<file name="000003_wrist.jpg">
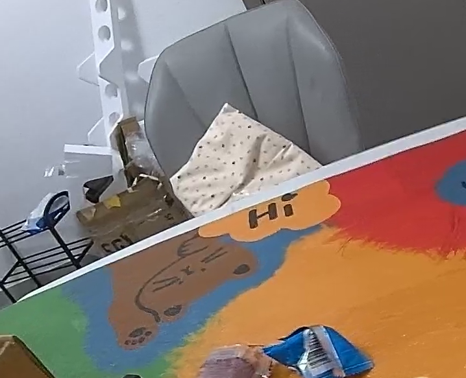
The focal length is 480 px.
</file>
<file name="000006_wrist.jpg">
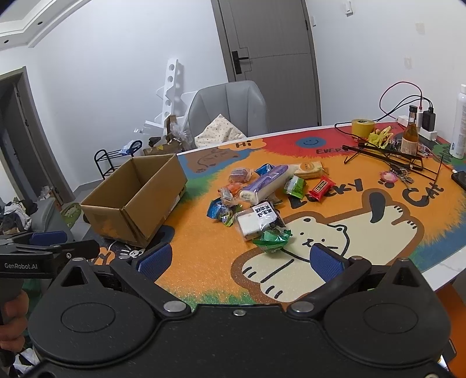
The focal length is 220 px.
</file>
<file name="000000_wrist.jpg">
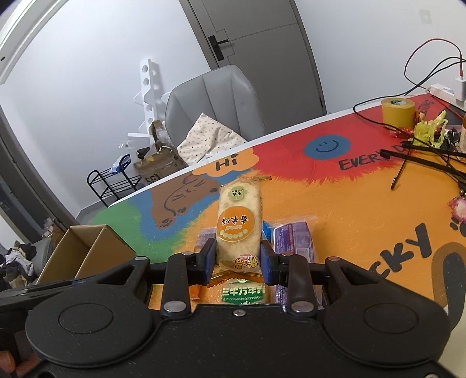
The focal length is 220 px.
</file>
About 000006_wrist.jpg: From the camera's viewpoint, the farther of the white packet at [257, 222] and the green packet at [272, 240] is the white packet.
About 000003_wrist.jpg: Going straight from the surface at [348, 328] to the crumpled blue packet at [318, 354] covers 5 cm.
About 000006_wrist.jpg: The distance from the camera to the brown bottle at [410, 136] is 44 cm.
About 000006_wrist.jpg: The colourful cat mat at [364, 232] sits 32 cm from the camera.
